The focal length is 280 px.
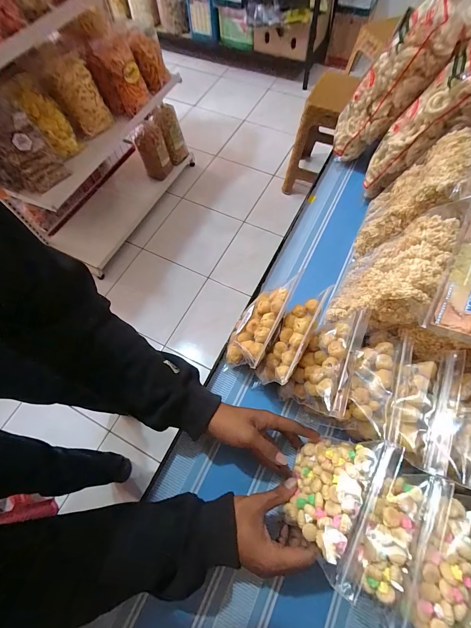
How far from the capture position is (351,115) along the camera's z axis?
0.616m

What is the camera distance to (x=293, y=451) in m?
0.435

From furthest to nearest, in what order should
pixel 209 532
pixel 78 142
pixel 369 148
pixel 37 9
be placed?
pixel 78 142 > pixel 37 9 > pixel 369 148 > pixel 209 532

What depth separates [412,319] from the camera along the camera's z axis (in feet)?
1.164

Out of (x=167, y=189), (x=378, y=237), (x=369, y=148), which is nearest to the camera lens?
(x=378, y=237)

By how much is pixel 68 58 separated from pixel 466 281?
1.384 metres

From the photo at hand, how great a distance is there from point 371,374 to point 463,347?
10.9 cm

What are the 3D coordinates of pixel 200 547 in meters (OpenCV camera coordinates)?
(-0.044, 0.288, 0.349)

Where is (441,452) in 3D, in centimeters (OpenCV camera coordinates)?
(24.3, 16.4, 33.4)

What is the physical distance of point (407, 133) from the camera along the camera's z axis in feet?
1.706

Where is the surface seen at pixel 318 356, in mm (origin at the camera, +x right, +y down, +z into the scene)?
(118, 60, 400)

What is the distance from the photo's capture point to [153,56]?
3.931 ft

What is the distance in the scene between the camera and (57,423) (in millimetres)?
1129

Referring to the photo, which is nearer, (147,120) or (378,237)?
(378,237)

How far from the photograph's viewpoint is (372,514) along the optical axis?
31.9 centimetres

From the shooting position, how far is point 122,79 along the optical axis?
113.0cm

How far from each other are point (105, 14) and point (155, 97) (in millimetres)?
314

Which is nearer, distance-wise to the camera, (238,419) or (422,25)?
(238,419)

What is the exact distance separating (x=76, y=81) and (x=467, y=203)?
130.5cm

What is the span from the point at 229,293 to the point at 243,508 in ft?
3.882

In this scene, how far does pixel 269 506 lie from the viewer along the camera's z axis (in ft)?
1.135

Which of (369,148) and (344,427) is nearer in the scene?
(344,427)

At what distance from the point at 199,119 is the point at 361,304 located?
244.5 cm
